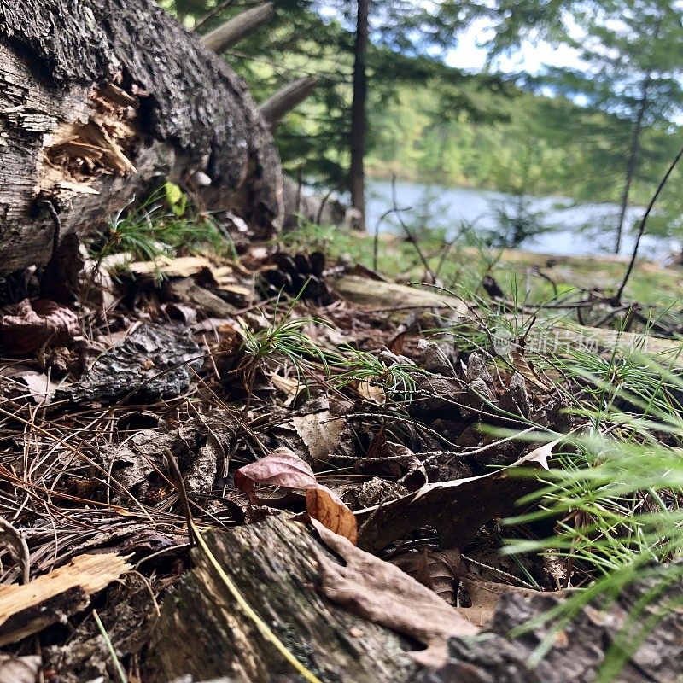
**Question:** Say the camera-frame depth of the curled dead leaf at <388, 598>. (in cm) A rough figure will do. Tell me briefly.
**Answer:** Around 28 cm.

